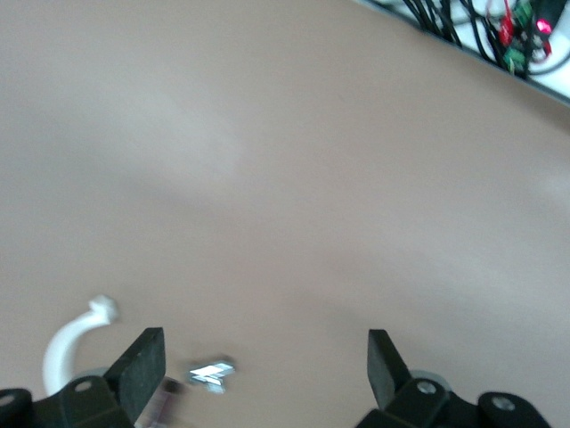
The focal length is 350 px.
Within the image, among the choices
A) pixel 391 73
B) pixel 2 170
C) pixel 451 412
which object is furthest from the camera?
pixel 2 170

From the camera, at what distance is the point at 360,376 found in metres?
0.451

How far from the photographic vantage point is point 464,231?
43.6 centimetres

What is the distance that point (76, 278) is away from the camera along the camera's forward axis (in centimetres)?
46.0

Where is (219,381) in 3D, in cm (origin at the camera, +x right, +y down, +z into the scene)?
(-8.9, 21.2, 44.7)

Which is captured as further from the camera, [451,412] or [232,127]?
[232,127]

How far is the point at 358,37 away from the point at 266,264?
309 mm

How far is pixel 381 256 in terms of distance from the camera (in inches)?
17.39

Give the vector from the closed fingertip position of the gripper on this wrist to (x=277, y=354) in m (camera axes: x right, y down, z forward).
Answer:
(-0.003, 0.118, 0.290)

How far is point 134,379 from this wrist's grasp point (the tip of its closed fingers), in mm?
62

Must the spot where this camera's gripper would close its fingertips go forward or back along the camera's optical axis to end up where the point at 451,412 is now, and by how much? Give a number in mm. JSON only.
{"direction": "back", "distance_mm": 65}

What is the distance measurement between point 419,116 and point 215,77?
0.263 metres

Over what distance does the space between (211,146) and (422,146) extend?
26.8cm

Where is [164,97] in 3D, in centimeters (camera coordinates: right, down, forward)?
(-15.9, -15.5, 44.3)

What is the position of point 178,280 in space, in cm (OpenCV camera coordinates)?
(-14.4, 8.2, 45.4)

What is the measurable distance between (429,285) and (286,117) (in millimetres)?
283

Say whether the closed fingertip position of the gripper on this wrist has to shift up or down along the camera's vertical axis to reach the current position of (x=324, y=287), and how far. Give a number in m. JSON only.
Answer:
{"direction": "down", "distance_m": 0.028}

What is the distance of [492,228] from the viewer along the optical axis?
0.434 metres

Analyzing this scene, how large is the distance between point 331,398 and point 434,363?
14.1cm

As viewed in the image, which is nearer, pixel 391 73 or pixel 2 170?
pixel 391 73

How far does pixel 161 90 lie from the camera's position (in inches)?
17.43

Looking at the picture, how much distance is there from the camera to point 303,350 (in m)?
0.452

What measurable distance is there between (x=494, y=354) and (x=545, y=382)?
0.073 m

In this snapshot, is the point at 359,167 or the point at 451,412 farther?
the point at 359,167

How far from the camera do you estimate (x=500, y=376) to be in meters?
0.443

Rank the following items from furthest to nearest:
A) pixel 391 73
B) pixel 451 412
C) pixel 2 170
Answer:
pixel 2 170 > pixel 391 73 > pixel 451 412

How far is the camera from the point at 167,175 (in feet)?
1.469
